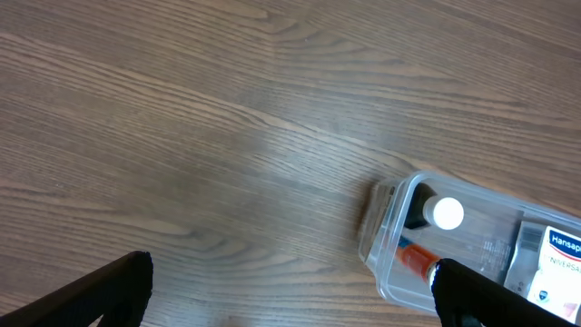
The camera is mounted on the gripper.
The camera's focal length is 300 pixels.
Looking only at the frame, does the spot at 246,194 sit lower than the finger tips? No.
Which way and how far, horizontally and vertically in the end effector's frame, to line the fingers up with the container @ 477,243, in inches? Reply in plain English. The sideways and vertical offset from the gripper's axis to the container @ 477,243 is 9.8 inches right and 7.8 inches down.
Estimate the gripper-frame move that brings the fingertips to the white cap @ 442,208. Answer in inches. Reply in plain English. Shift 5.4 inches right, 3.2 inches down and 6.0 inches forward.
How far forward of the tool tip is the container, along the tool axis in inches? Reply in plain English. Approximately 9.3 inches.
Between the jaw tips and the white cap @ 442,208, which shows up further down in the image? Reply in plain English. The jaw tips are further down in the image.
